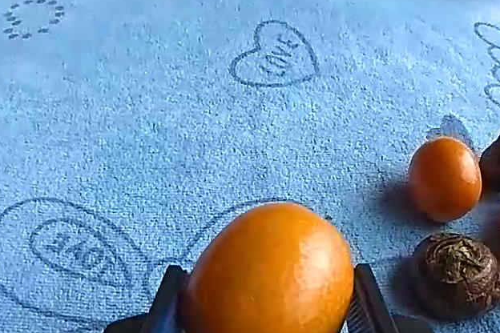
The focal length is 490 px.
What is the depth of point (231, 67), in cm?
31.1
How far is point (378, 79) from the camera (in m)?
0.320
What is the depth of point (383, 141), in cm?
27.1
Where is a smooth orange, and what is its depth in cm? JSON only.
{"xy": [444, 178], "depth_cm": 21.3}
